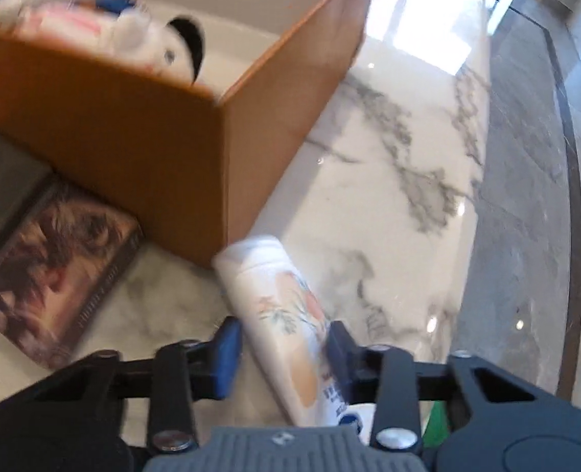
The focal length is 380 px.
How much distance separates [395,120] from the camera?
0.273 m

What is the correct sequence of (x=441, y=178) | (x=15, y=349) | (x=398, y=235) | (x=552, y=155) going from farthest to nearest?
1. (x=552, y=155)
2. (x=441, y=178)
3. (x=398, y=235)
4. (x=15, y=349)

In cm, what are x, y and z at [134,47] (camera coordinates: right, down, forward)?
(-8.4, -10.2, 17.6)

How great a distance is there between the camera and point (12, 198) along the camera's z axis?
16.2 cm

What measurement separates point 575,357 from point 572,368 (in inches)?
1.10

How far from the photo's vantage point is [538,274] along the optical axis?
718 mm

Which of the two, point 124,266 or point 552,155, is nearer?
point 124,266

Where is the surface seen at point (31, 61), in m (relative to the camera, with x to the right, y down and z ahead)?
(-0.100, -0.068, 0.112)

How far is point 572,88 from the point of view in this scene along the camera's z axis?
1204 millimetres

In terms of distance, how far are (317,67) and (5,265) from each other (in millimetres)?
183

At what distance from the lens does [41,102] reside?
131mm

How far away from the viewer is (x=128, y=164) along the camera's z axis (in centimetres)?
13.9

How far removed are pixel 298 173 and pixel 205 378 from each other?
0.543ft

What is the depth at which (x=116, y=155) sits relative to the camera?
0.137 metres

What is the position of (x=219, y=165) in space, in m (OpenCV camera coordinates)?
(-0.022, -0.022, 0.119)

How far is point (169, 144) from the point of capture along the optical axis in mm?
118

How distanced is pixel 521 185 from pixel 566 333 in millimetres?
387

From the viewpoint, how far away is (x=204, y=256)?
0.177 m

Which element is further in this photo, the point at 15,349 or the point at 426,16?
the point at 426,16

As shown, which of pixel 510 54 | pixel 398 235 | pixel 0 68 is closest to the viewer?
pixel 0 68

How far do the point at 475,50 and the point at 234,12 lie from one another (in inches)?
10.60

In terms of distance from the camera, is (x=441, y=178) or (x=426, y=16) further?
(x=426, y=16)

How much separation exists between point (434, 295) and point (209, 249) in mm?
130
